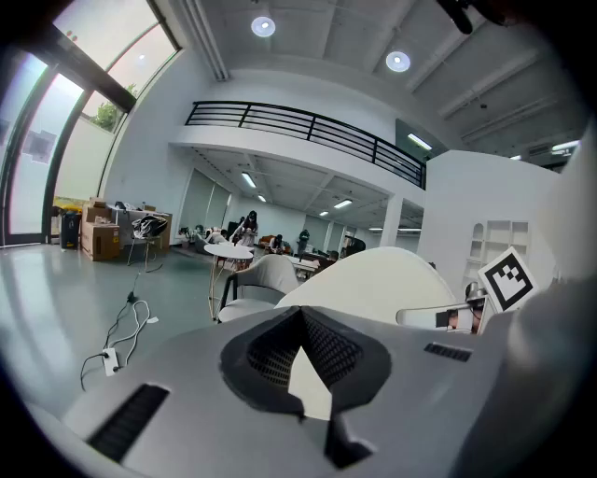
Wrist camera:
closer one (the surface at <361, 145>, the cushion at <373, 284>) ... the cushion at <373, 284>
